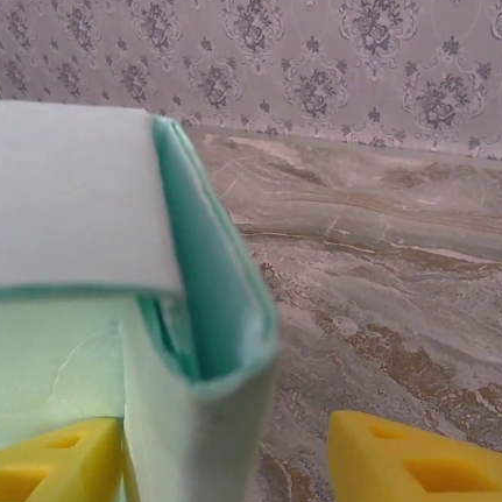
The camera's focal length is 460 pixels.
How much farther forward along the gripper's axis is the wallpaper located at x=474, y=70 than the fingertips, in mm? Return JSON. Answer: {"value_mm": 321}
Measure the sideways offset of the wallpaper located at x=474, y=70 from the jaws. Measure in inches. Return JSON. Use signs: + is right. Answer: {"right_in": 8.1}
